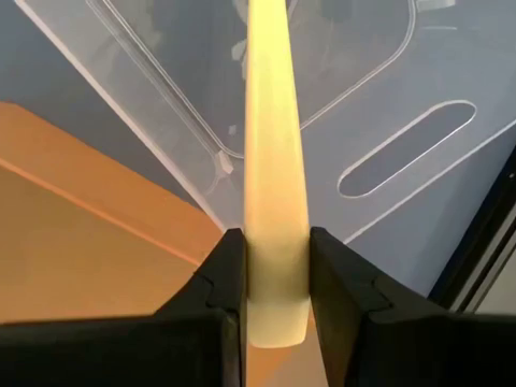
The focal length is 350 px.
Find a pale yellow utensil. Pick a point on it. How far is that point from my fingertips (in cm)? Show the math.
Where the fingertips would meet: pixel (273, 250), depth ~ 10.9 cm
Pale yellow utensil: pixel (271, 161), depth ~ 9.9 cm
Ahead = object depth - fingertip depth = 9.9 - 10.9 = -1.0 cm
Right of the fingertips ~ -0.2 cm
Down from the fingertips ~ -2.7 cm
Distance = sqrt(ahead**2 + right**2 + down**2) = sqrt((-1.0)**2 + (-0.2)**2 + (-2.7)**2) = 2.9 cm
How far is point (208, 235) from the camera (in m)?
0.202
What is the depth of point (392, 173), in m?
0.207
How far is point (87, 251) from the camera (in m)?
0.192
